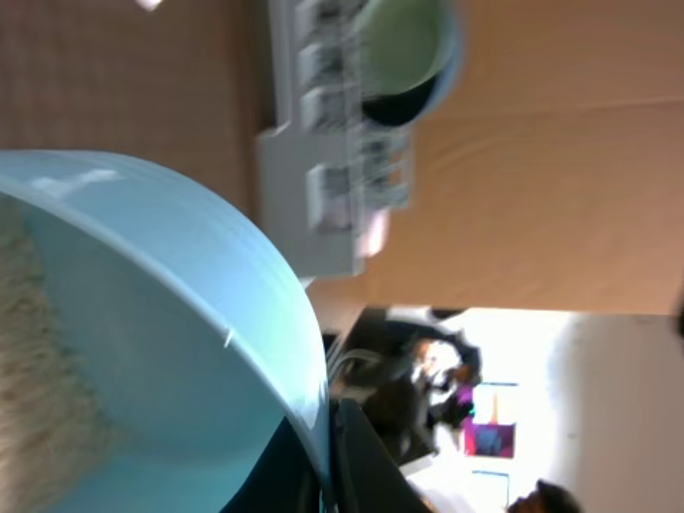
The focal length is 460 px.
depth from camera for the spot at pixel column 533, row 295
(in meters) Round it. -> 1.00 meters
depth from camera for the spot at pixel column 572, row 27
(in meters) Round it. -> 0.86 meters
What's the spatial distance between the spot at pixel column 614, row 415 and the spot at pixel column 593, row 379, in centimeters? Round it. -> 30 centimeters
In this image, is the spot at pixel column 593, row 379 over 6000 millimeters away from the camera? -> Nope
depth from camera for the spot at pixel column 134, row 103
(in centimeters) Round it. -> 28 centimeters
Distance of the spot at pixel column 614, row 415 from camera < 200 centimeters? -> Nope
